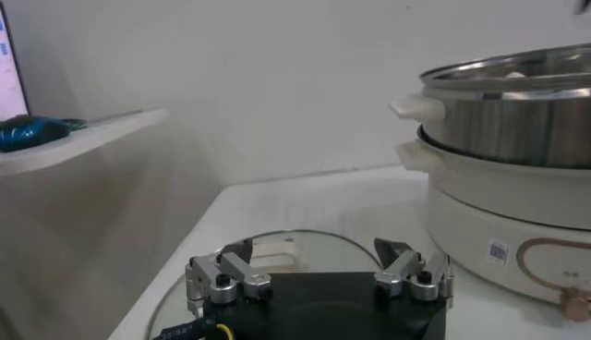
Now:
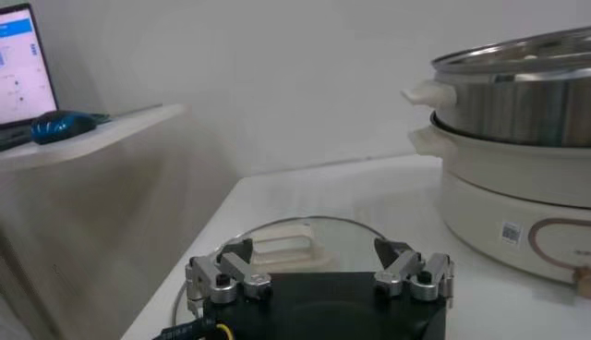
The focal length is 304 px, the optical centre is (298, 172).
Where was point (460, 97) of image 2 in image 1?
[448, 113]
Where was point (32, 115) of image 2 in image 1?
[0, 117]
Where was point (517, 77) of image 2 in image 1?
[505, 95]
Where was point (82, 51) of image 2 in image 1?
[58, 52]
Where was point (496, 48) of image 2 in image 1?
[483, 63]
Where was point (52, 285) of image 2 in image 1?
[18, 299]
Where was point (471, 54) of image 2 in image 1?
[459, 68]
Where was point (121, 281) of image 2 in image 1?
[95, 293]
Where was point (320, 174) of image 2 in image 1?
[306, 184]
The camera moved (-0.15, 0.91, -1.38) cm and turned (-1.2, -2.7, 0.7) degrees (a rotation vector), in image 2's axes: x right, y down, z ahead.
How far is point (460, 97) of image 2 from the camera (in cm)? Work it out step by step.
Match in image 1: (448, 113)
Lens distortion: small
Corrected for the turn = (448, 113) rotated by (1.2, 2.7, -0.7) degrees = (466, 103)
Parallax in x = 466 − 460 = 6 px, too small to triangulate
Depth by eye ≈ 31.5 cm
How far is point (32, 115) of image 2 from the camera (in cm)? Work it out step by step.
Match in image 1: (0, 117)
Lens distortion: small
Corrected for the turn = (0, 117) rotated by (1.2, 2.7, -0.7) degrees = (25, 116)
Parallax in x = 25 − 32 = -7 px, too small to triangulate
Depth by eye ≈ 66.5 cm
